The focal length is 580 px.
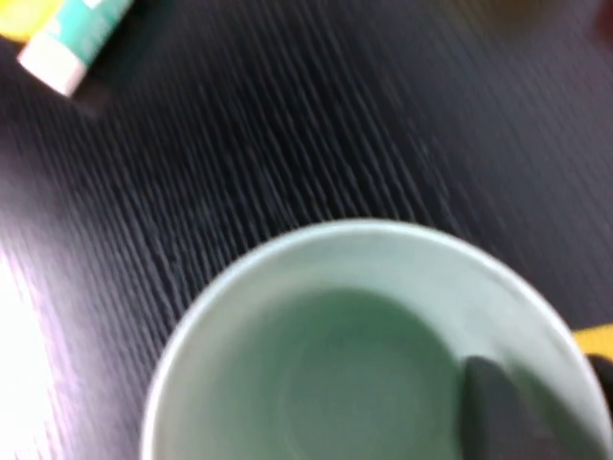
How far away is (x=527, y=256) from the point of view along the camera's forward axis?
0.647 ft

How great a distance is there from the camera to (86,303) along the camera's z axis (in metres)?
0.221

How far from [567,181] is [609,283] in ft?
0.121

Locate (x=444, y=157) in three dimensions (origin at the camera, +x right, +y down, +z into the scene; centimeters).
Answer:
(5.3, -2.9, 21.1)

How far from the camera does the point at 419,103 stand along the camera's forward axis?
217 millimetres

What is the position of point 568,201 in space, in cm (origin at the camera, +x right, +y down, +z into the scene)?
(9.2, -1.2, 20.0)

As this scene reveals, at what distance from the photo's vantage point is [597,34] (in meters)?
0.212

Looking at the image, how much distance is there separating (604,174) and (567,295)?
0.045 m

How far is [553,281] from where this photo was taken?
0.194 meters

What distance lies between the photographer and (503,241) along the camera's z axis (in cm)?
20.0

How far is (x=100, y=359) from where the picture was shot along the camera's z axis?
0.216 meters

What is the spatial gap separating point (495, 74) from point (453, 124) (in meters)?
0.024

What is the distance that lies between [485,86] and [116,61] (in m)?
0.148

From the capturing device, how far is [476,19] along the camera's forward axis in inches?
8.71

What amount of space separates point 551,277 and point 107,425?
0.163 metres

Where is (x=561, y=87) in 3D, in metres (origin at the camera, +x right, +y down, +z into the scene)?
(0.094, -0.054, 0.209)

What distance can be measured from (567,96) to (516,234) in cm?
5.4

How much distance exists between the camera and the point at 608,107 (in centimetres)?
20.5
